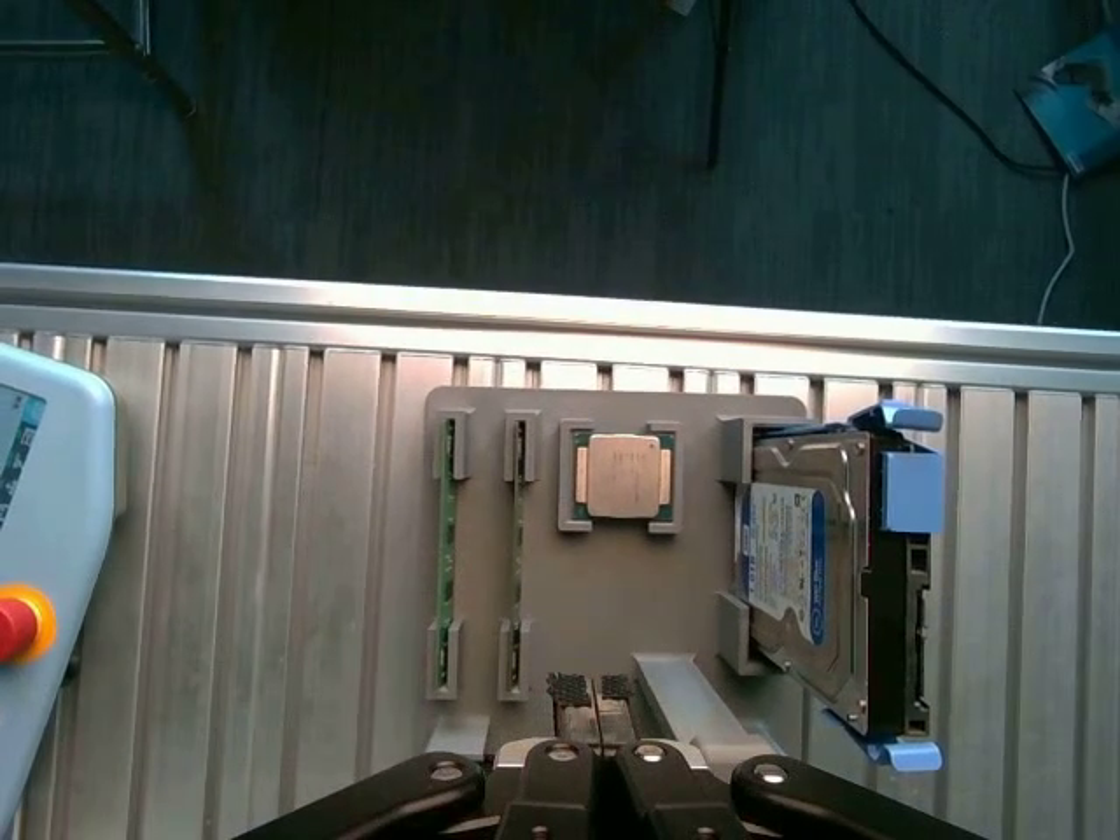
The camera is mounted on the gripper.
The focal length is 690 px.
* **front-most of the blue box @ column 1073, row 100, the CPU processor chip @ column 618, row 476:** CPU processor chip
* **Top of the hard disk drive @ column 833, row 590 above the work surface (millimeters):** 157
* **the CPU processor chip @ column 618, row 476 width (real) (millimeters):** 51
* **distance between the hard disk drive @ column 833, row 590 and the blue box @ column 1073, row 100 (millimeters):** 1587
